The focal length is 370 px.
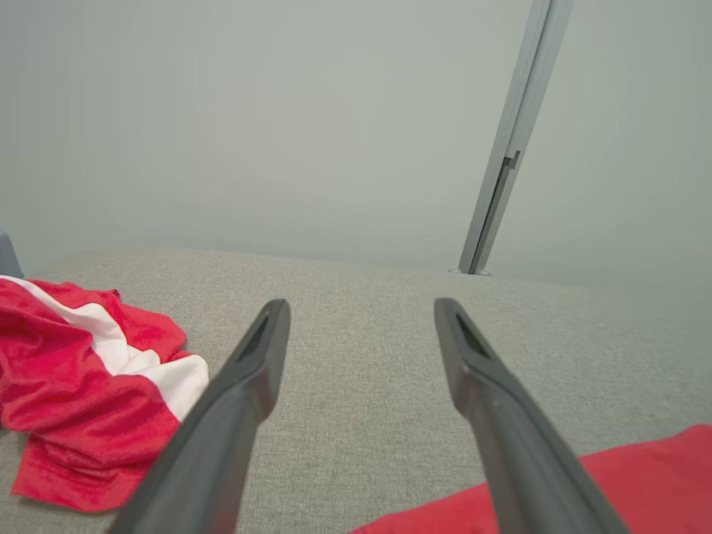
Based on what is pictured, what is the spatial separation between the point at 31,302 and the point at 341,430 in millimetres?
218

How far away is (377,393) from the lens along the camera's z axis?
0.275 metres

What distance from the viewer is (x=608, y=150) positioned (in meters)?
0.694

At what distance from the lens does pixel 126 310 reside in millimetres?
295

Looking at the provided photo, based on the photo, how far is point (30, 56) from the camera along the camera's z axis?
591mm

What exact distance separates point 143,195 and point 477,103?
0.650 m

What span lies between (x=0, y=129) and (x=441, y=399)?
2.847 ft

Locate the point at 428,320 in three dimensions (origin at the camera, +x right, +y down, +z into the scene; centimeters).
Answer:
(7.3, 5.4, 37.1)

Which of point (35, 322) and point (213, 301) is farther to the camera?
point (213, 301)

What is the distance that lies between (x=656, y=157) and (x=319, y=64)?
684mm

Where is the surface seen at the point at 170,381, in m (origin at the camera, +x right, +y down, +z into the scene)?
(-0.113, 0.070, 0.229)

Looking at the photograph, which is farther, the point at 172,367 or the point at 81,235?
the point at 81,235

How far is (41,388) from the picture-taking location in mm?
215

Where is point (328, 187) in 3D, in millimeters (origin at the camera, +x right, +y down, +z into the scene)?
(-54, -154, 714)

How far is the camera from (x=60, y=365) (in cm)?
23.9

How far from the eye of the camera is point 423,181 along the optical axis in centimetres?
71.4

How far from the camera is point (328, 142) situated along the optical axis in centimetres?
67.4

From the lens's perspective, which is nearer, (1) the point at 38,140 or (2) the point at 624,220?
(1) the point at 38,140

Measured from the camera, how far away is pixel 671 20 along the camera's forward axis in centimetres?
58.3

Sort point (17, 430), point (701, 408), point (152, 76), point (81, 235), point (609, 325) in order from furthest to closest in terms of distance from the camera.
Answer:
point (81, 235)
point (152, 76)
point (609, 325)
point (701, 408)
point (17, 430)

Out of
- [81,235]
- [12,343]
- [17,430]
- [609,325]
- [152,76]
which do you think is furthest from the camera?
[81,235]

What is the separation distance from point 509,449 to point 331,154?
2.203 feet

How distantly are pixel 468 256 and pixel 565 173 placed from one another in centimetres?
25.5
